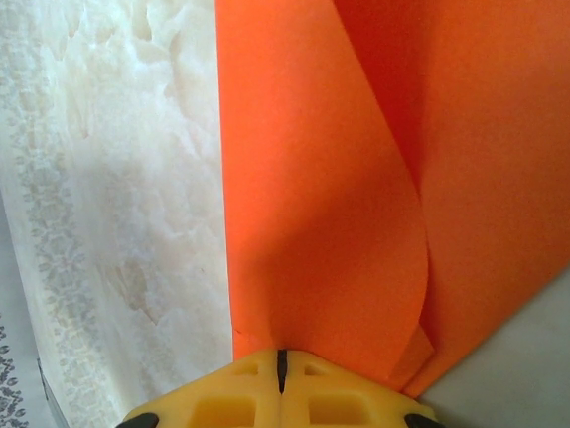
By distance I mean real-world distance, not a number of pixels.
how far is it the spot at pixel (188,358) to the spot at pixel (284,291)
78 mm
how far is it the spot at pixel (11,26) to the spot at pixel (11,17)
7 mm
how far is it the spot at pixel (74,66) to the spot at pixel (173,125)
98 mm
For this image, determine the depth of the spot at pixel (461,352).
61 mm
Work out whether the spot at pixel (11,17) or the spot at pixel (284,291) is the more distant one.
The spot at pixel (11,17)
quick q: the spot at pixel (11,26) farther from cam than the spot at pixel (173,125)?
Yes
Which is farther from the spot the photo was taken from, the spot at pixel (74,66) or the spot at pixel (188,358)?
The spot at pixel (74,66)
